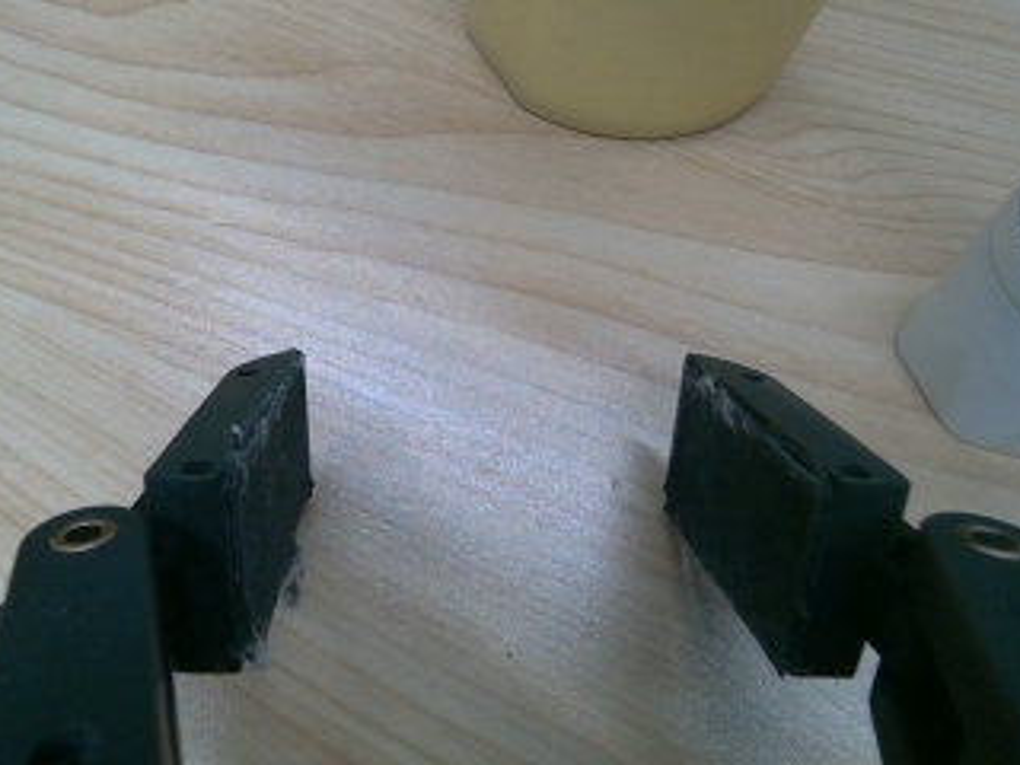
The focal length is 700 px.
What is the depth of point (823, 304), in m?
0.125
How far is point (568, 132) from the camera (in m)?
0.146
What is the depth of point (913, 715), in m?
0.061
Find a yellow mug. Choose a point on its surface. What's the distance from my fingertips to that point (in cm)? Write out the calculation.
Where the fingertips would meet: at (490, 422), depth ~ 11.2 cm
Yellow mug: at (626, 68), depth ~ 12.9 cm
Forward = object depth - fingertip depth = 12.9 - 11.2 = 1.7 cm
Right of the fingertips ~ 2.7 cm
Down from the fingertips ~ -6.5 cm
Distance = sqrt(forward**2 + right**2 + down**2) = sqrt(1.7**2 + 2.7**2 + (-6.5)**2) = 7.2 cm
